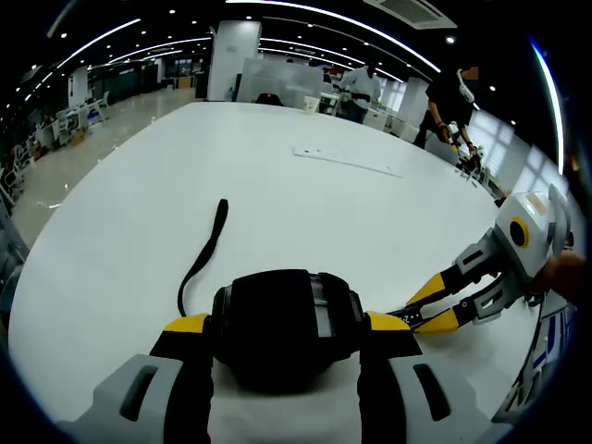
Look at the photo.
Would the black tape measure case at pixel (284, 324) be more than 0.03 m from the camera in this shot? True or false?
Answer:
true
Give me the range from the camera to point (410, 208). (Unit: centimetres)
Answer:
34.7 cm or so.
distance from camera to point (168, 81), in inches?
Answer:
About 133.2 in.
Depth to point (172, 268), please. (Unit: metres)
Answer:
About 0.166 m.
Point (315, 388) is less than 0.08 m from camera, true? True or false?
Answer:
false
